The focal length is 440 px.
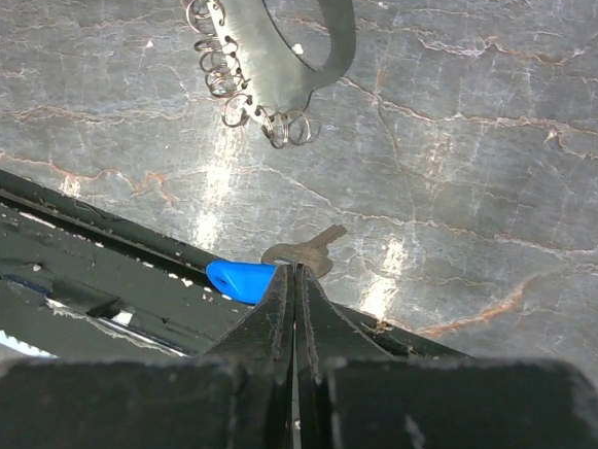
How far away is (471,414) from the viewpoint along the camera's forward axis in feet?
0.102

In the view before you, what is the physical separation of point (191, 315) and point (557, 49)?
295mm

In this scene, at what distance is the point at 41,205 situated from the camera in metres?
0.354

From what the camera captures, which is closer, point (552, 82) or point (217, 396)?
point (217, 396)

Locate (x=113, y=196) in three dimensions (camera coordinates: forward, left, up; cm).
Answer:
(32.5, 13.6, 2.1)

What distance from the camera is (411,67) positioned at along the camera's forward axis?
0.261 metres

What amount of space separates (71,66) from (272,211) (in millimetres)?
171

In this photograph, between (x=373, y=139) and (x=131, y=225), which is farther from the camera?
(x=131, y=225)

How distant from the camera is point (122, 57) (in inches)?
11.59

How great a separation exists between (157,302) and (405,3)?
0.266 meters

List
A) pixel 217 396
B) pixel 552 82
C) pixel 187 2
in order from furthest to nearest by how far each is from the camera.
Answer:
pixel 187 2, pixel 552 82, pixel 217 396

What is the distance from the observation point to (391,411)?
0.031 m

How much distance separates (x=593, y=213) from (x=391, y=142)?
0.417 feet

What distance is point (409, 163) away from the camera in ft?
0.905

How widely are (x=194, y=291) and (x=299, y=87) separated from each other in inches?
6.55

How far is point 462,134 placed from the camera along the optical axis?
265 mm

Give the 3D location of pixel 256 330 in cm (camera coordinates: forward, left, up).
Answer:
(9.2, 0.9, -2.2)

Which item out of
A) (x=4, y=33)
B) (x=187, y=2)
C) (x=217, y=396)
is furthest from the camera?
(x=4, y=33)

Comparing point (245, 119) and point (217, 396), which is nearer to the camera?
point (217, 396)

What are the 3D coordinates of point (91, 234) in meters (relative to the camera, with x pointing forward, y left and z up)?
(0.340, 0.160, -0.008)

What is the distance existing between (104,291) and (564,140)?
33.5 centimetres

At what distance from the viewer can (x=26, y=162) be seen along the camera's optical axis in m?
0.332

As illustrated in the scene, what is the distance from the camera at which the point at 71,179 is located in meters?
0.328
